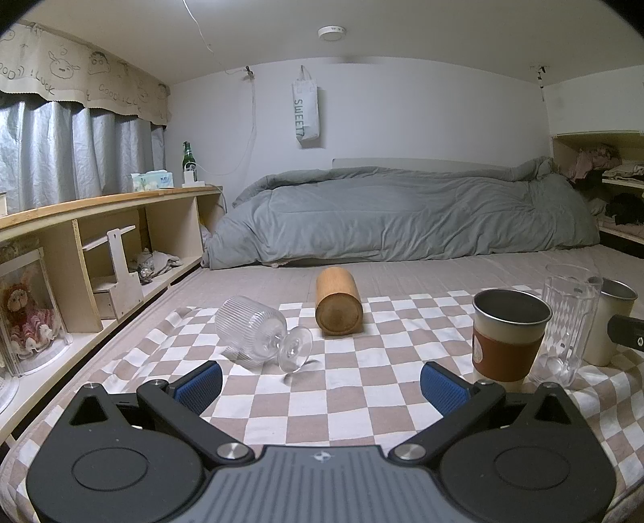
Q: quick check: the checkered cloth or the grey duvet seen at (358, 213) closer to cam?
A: the checkered cloth
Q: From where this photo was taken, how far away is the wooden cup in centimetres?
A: 42.5 centimeters
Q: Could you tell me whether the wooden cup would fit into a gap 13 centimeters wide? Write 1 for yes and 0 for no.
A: 1
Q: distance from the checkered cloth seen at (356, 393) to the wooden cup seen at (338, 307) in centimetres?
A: 14.5 centimeters
